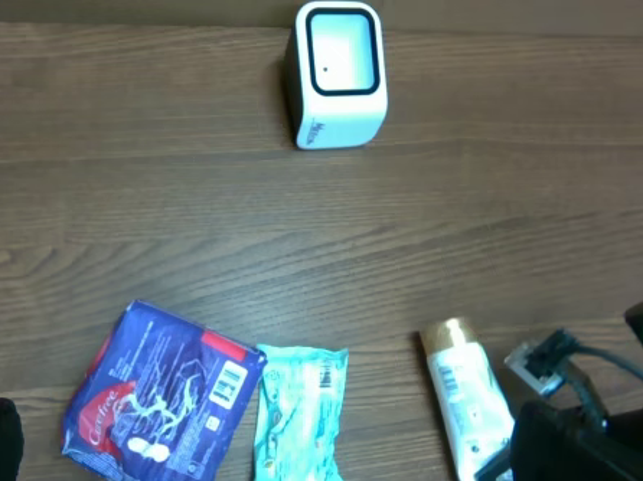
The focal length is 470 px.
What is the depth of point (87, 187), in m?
0.45
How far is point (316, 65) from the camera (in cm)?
44.6
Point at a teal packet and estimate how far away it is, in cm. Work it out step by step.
Location: (303, 383)
Edge pixels: (257, 424), (338, 424)
Size in pixels = 338 - 257 = 81 px
Real size ≈ 6.8 cm
Distance = focal length × real size / size in pixels = 470 × 6.8 / 81 = 39.5 cm
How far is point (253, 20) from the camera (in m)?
0.53
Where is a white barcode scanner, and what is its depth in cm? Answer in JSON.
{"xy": [335, 52], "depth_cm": 44.9}
